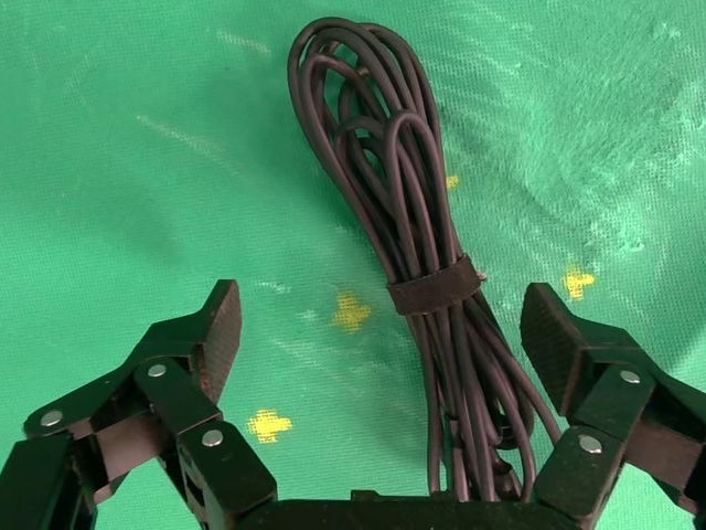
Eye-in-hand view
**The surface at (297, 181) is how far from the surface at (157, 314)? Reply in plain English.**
The distance is about 7.2 centimeters.

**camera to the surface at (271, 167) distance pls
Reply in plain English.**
The camera is 17.0 centimeters from the surface at (271, 167).

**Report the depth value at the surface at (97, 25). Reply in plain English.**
Roughly 16.6 centimeters.

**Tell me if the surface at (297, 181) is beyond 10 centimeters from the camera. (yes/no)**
yes

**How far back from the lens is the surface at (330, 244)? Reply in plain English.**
Depth: 17.3 centimeters.

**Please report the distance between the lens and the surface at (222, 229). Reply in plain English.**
I'd say 17.4 centimeters.

